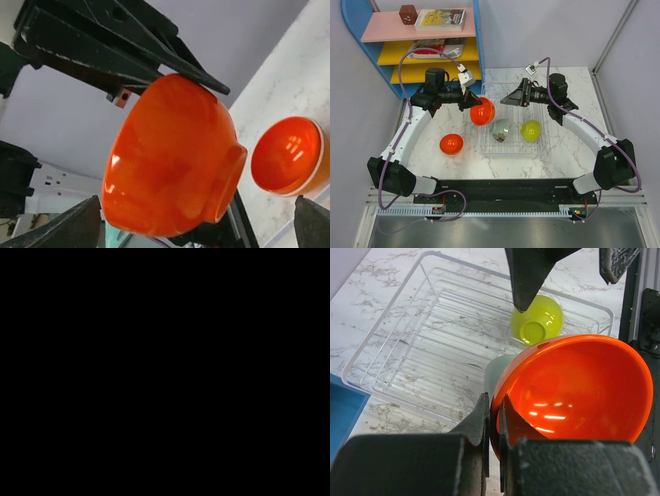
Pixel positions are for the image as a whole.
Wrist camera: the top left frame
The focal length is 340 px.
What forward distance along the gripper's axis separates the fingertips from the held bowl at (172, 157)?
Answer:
3.9 centimeters.
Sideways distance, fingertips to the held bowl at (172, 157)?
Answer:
1.3 centimeters left.
